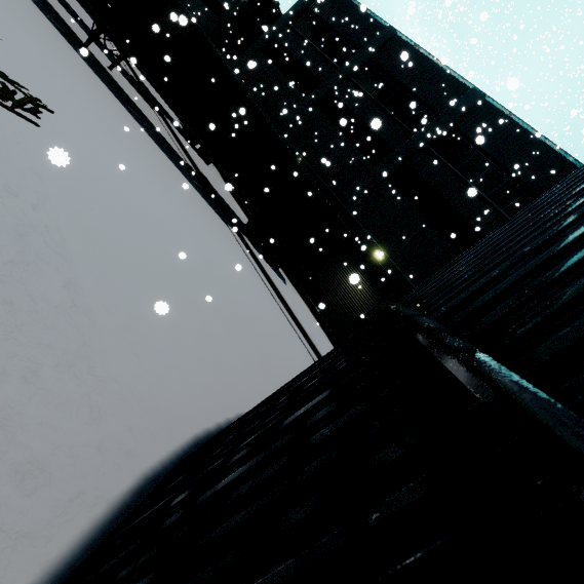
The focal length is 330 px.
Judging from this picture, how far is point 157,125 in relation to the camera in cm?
1636

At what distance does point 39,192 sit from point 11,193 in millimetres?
599

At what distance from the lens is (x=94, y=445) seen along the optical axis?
2.91m

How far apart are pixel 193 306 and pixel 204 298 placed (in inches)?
29.4

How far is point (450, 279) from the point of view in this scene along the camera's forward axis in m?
2.28

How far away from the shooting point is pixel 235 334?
740 cm

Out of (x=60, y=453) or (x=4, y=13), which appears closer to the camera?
(x=60, y=453)

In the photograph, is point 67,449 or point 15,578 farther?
point 67,449

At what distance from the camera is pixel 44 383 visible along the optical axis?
2.90m

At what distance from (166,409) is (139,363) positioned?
2.21 feet

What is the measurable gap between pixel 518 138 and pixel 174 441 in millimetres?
21745

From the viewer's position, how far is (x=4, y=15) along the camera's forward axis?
338 inches

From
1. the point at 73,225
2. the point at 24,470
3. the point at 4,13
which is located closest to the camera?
the point at 24,470

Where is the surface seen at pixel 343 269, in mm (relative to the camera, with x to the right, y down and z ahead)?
(3085, -1334, 19653)

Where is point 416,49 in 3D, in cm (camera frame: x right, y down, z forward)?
(800, -1558, 2107)

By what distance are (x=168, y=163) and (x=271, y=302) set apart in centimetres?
677

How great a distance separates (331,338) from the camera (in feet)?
60.5

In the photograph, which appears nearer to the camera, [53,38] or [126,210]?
[126,210]

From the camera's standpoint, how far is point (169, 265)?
22.8 feet

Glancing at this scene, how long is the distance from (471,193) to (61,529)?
763 cm

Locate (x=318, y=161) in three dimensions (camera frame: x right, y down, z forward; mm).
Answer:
(1770, -8600, 21790)

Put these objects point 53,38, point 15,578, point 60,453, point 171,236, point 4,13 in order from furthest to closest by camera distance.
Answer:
1. point 53,38
2. point 4,13
3. point 171,236
4. point 60,453
5. point 15,578

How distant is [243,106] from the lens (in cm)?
1317
